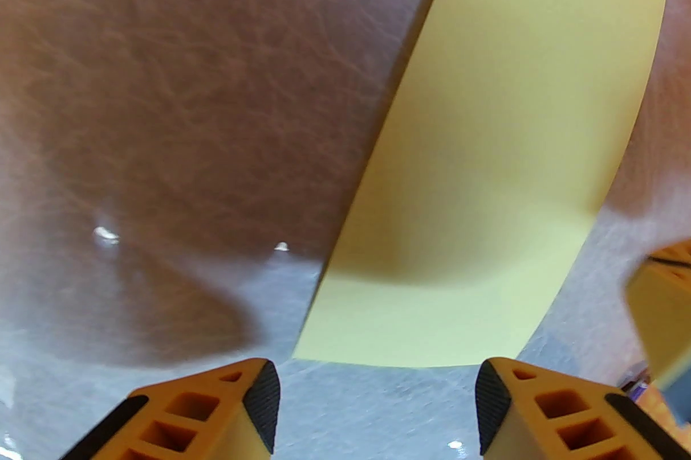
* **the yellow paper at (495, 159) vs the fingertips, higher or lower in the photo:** higher
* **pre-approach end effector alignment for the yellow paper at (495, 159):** 4.5 cm to the right, 3.9 cm up
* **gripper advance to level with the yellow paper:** 3.7 cm
